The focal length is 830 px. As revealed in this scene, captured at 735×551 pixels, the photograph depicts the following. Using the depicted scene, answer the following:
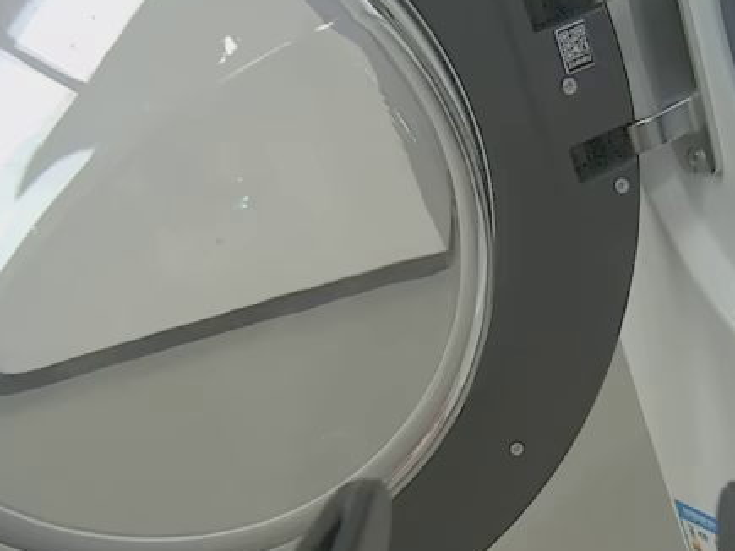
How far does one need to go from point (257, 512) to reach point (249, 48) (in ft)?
0.594

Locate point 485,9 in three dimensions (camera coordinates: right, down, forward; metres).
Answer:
(0.051, -0.114, 0.365)

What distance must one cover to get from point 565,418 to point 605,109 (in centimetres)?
15.6

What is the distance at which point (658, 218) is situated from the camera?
0.439m

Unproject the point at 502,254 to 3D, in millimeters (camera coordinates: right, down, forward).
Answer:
(62, -10, 386)

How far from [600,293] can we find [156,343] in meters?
0.212

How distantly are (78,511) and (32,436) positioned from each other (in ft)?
0.106

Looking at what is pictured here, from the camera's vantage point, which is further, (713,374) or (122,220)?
(713,374)

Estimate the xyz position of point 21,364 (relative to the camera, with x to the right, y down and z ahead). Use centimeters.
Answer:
(-12.6, 3.4, 33.0)

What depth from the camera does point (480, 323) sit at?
14.94 inches

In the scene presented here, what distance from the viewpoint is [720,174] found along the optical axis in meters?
0.404

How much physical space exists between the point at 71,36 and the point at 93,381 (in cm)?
12.5

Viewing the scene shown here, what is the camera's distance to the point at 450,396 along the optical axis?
0.371 meters

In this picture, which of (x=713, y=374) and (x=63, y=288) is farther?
(x=713, y=374)

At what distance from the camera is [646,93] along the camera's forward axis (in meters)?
0.393

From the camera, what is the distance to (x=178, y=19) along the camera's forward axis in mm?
333

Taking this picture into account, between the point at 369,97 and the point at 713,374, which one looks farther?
the point at 713,374

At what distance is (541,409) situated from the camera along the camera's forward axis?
0.413 m

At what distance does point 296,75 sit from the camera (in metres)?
0.342

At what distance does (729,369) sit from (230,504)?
0.279 meters

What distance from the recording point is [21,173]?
1.078 ft
